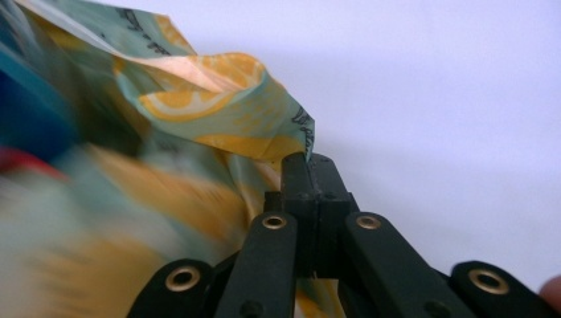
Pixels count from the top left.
depth at the surface at (408,16): 24.5 centimeters
the surface at (400,248) depth from viewpoint: 6.4 centimeters
camera-to-surface at (377,252) distance: 6.3 centimeters
camera range to the surface at (304,227): 8.2 centimeters
the surface at (365,229) camera depth: 7.1 centimeters
estimated 3D distance, the surface at (377,252) to the surface at (298,90): 17.6 centimeters
